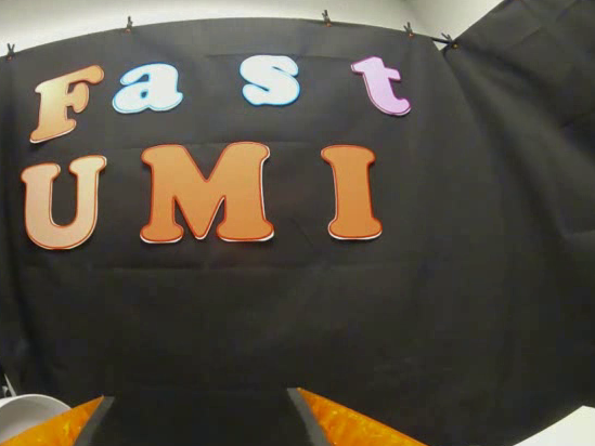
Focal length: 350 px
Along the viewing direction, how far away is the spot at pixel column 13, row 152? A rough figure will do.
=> 96 centimeters
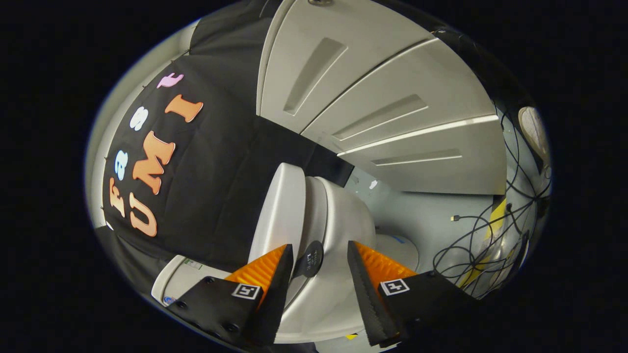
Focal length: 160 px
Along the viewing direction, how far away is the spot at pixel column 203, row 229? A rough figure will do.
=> 89 centimeters
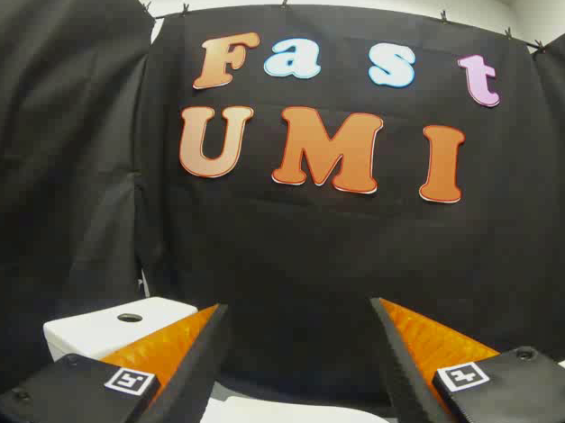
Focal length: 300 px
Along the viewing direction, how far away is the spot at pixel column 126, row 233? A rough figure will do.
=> 122 centimeters
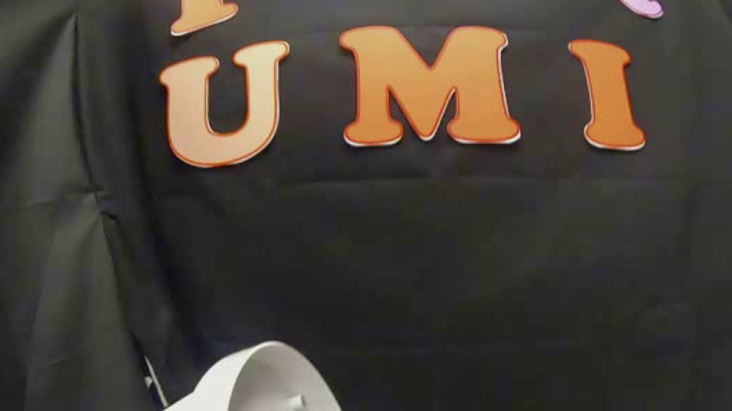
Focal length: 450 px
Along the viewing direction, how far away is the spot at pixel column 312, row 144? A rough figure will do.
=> 101 centimeters
